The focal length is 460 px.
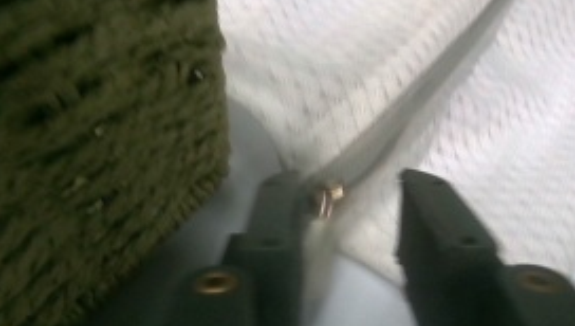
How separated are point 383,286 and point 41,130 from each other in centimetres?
9.8

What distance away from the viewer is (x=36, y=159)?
0.252 feet

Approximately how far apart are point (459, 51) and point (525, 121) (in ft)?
0.124

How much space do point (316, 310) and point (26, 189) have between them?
0.262 feet

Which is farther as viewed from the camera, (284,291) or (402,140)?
(402,140)

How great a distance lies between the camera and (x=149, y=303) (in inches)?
4.87

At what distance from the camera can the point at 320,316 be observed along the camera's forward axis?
12.6 centimetres

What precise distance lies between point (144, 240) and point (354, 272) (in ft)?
0.196

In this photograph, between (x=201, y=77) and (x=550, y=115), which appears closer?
(x=201, y=77)

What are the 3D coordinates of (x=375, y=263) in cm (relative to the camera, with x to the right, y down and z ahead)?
(2.6, 3.0, 13.5)

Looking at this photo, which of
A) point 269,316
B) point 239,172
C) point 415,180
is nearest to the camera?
point 269,316

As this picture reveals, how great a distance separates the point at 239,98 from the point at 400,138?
0.058 metres

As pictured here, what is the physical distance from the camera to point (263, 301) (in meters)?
0.072

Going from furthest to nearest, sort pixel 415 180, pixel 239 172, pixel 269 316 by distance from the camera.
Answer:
pixel 239 172
pixel 415 180
pixel 269 316

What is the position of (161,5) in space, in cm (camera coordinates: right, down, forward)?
(-2.1, -2.7, 8.0)

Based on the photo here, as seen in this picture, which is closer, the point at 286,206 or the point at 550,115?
the point at 286,206

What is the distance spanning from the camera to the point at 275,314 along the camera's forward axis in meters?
0.072

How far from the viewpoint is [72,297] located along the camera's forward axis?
0.108 meters

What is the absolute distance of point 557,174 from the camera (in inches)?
6.24

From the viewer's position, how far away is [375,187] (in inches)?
5.61

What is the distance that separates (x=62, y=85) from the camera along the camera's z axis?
0.237 ft

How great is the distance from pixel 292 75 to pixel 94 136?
0.095 m

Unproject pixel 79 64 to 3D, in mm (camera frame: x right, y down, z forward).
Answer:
(-32, -15, 72)
